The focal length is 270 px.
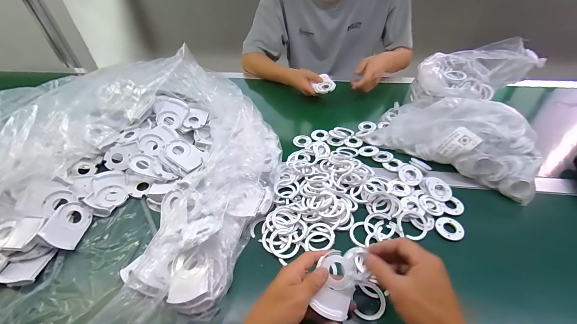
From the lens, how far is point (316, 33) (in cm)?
89.6

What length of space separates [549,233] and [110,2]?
2.186m

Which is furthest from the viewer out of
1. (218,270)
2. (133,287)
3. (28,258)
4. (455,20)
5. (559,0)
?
(455,20)

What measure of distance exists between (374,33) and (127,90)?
0.779 m

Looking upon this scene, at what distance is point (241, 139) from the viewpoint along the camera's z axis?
0.530m

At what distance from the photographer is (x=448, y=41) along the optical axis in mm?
2171

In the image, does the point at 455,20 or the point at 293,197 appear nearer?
the point at 293,197

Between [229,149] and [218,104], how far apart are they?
0.196m

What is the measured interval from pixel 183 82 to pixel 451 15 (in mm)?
2280

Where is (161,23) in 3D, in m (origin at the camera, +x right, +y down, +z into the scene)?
(-0.898, -0.981, 1.876)

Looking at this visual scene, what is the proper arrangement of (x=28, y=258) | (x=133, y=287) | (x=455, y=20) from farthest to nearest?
(x=455, y=20) > (x=28, y=258) > (x=133, y=287)

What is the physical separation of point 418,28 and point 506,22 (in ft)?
2.066

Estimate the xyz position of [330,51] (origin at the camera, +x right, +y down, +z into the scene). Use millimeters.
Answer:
(145, -386, 926)

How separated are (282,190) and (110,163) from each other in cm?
38.1

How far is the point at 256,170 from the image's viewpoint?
0.503 meters

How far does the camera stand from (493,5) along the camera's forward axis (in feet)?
6.000

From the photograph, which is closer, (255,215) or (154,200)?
(255,215)

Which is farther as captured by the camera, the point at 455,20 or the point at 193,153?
the point at 455,20

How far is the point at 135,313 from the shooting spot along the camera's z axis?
1.111ft

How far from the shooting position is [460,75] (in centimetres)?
67.0

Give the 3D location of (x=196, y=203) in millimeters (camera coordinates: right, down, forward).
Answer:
(-164, 74, 476)

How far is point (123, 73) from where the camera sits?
65.1 centimetres

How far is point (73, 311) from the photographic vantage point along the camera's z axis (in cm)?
39.0
